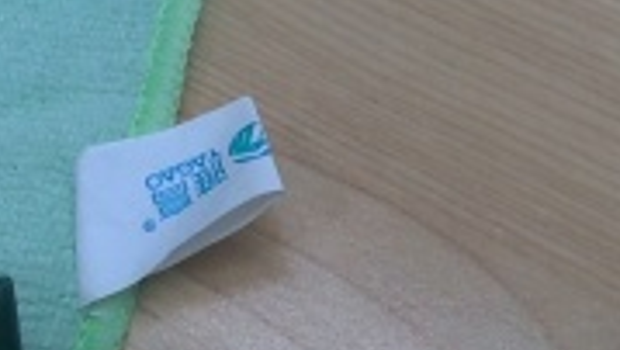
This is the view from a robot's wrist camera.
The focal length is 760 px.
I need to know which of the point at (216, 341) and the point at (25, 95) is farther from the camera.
point at (25, 95)

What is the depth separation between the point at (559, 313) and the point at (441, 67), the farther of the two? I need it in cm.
2.3

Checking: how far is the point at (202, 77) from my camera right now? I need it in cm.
12.7

